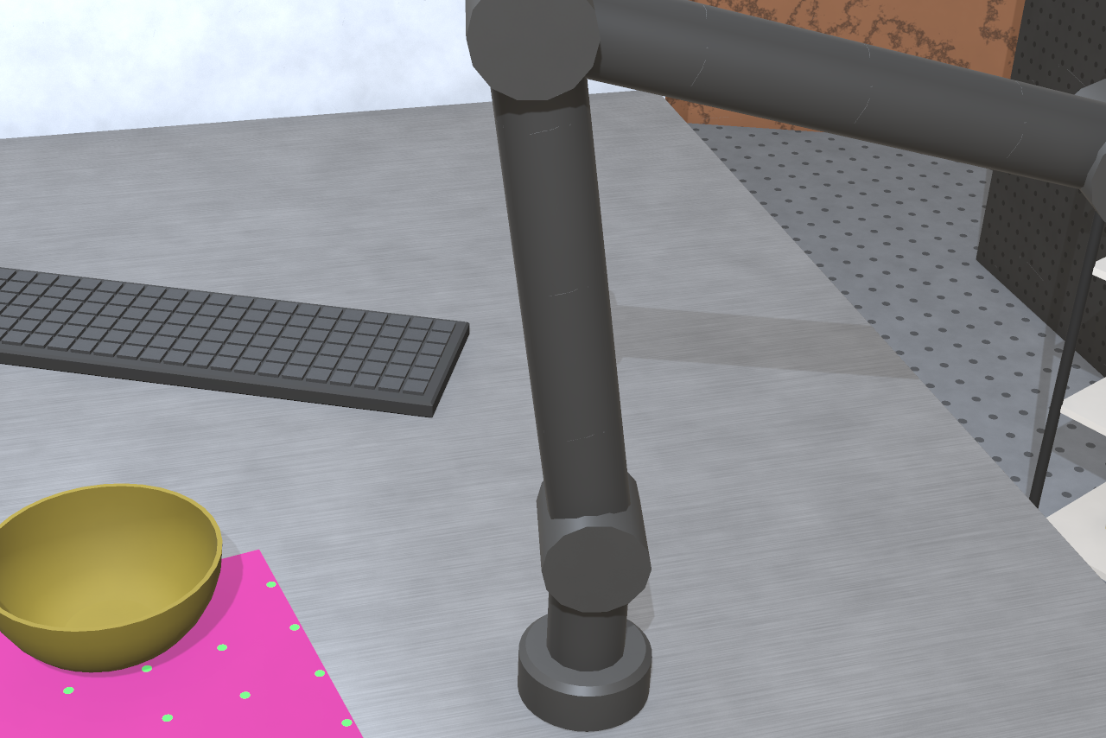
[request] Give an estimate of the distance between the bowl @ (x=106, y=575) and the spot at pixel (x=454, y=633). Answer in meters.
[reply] About 0.23 m.
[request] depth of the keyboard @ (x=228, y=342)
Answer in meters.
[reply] About 1.28 m.
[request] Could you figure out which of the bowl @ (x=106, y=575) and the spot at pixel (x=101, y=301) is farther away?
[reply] The spot at pixel (x=101, y=301).
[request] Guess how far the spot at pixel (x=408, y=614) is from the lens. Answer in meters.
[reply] About 1.03 m.
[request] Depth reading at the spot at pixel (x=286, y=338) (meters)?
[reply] About 1.30 m.
